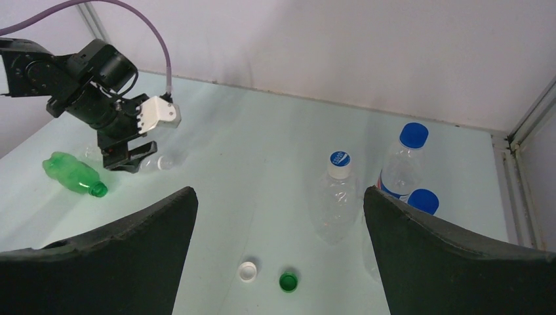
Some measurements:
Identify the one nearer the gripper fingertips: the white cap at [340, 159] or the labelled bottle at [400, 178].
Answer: The white cap.
